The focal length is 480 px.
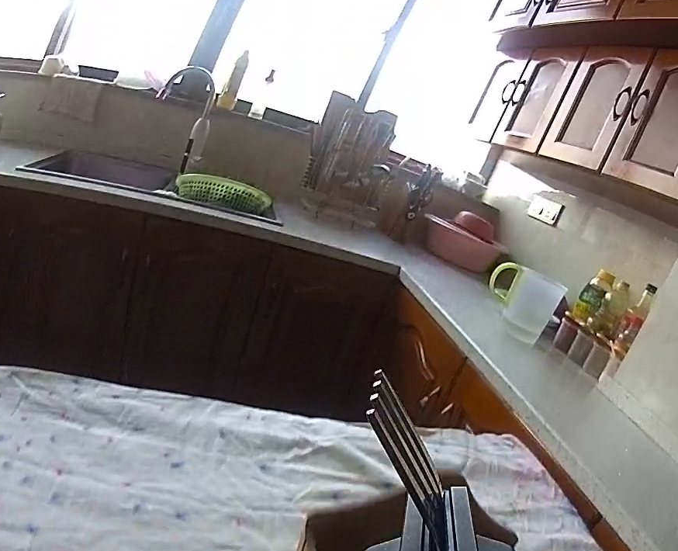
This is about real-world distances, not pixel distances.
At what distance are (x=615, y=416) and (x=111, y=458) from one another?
0.968 meters

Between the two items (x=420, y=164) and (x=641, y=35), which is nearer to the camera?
(x=641, y=35)

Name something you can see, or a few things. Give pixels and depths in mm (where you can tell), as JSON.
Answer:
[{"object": "fork", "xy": [402, 442]}, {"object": "counter", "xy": [41, 509], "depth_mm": 348}]

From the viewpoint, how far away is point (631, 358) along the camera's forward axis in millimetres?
1012

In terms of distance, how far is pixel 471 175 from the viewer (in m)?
2.289

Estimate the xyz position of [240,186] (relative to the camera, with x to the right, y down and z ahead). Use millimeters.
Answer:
(-314, -286, 1513)

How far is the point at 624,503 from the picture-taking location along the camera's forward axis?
1.809 ft

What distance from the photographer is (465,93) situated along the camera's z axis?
222.1 centimetres

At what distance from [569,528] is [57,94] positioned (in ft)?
6.618

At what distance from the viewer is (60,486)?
0.383 m

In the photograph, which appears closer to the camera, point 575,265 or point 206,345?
point 206,345

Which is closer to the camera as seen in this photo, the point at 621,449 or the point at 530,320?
the point at 621,449

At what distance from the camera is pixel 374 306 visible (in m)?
1.492

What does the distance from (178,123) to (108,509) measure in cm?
161.4

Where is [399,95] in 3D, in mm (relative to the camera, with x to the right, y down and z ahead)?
(247, -850, 2173)

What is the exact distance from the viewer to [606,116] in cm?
126.6

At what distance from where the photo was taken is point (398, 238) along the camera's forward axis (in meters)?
1.962

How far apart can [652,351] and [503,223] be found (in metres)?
1.255
